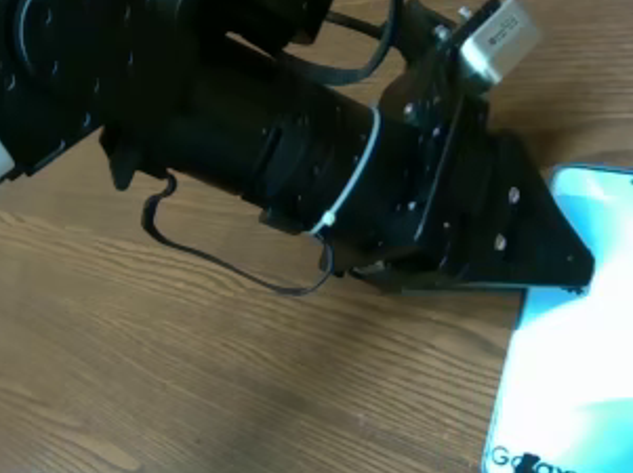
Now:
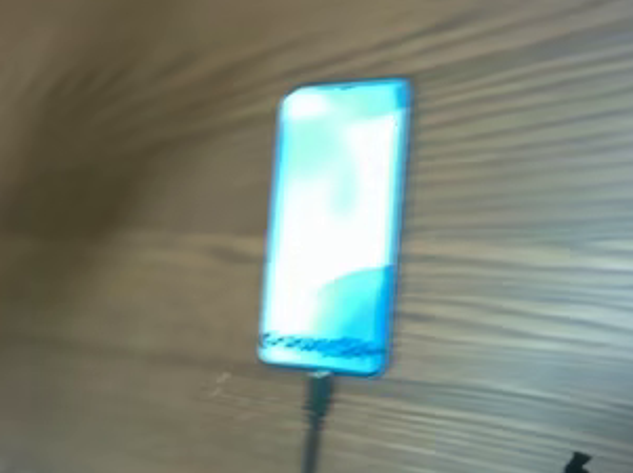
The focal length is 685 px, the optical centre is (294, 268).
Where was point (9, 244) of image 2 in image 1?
[237, 278]
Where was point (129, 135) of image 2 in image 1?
hidden
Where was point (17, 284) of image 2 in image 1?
[237, 320]
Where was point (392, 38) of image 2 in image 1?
out of view
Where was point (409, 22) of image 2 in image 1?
out of view
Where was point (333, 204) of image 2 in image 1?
[619, 316]
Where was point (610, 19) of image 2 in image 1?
out of view
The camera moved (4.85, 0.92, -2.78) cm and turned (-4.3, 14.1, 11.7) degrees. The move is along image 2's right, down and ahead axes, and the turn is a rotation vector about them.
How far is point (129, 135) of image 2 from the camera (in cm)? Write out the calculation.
Same point in image 1: hidden, so can't triangulate
Estimated depth ≈ 46.5 cm
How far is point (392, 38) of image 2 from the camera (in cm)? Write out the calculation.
Same point in image 1: out of view, so can't triangulate
Estimated depth ≈ 37.7 cm
